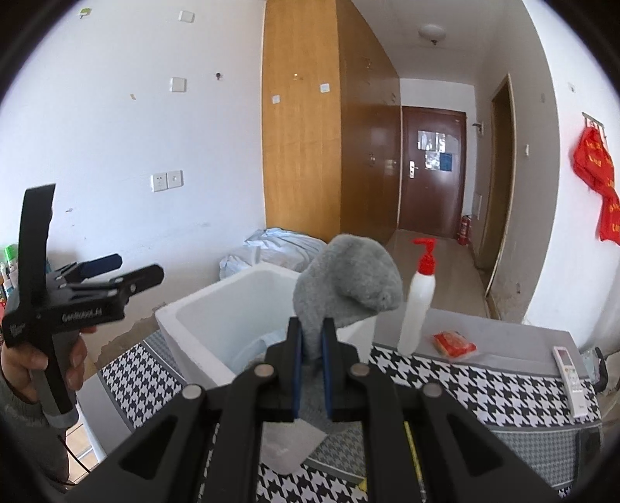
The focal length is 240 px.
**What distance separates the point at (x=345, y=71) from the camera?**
111.8 cm

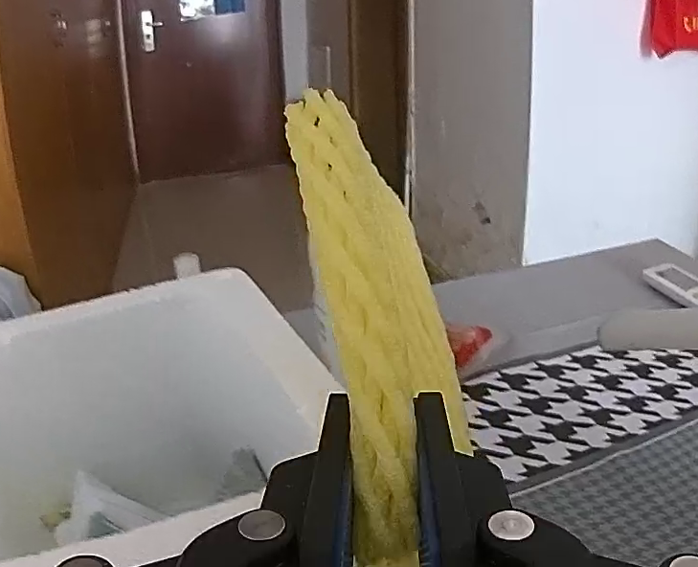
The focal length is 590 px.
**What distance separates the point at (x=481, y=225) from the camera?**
176.7 cm

